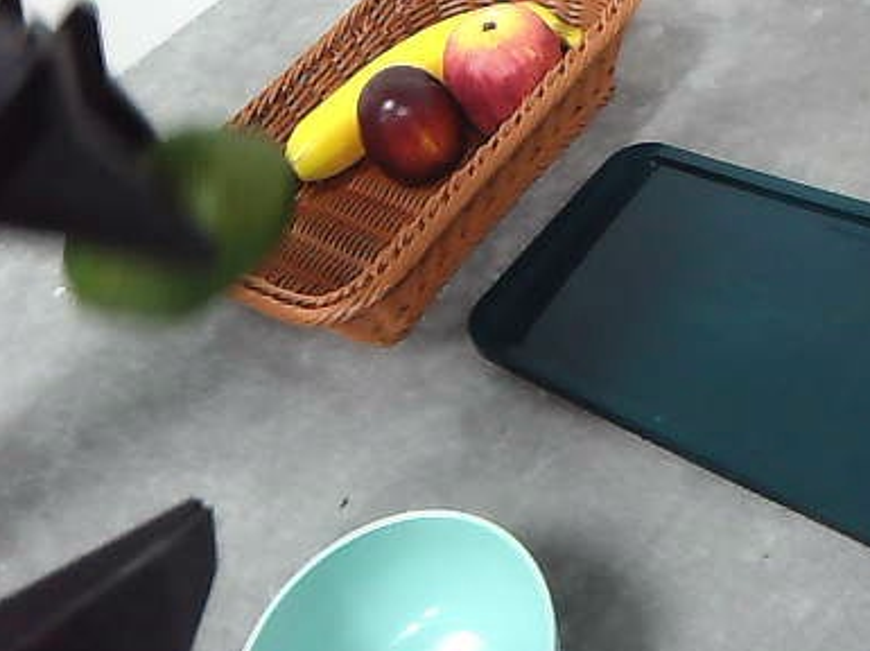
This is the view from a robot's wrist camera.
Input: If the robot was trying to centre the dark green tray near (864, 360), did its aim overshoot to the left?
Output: Yes
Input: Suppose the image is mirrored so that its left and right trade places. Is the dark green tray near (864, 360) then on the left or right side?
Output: Left
